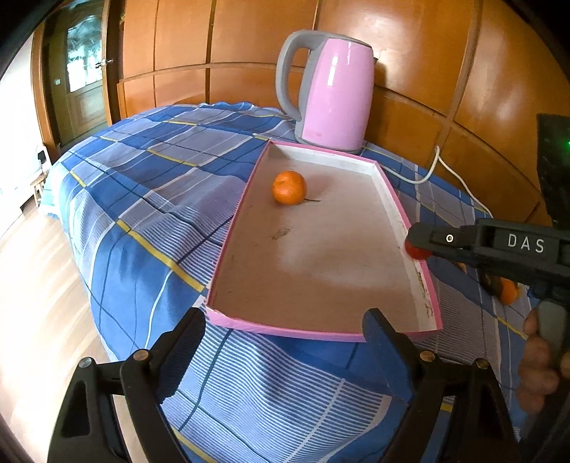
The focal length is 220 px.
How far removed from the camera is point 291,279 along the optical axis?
0.627ft

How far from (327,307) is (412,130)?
51.1 centimetres

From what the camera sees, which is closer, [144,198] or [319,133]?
[144,198]

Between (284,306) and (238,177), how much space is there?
200 mm

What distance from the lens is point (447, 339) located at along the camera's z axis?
0.522 ft

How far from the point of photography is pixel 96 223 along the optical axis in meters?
0.216

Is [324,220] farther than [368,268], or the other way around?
[324,220]

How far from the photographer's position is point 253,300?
17.3cm

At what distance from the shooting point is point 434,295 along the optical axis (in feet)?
0.524

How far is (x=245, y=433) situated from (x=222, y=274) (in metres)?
0.133

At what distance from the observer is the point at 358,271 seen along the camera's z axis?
0.205 meters

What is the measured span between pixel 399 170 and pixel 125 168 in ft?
1.787

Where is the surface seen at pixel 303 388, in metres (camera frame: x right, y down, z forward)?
(0.015, 0.102, 0.135)

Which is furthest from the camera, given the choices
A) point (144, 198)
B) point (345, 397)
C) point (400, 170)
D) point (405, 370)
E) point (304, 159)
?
point (400, 170)

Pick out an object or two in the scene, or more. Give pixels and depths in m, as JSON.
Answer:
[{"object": "orange fruit", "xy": [289, 188], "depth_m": 0.237}, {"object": "pink kettle", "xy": [333, 94], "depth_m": 0.305}]

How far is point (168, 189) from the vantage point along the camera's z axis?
26.6 cm

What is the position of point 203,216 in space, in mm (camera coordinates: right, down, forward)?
(-87, -35, 227)

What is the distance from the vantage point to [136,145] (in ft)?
1.241
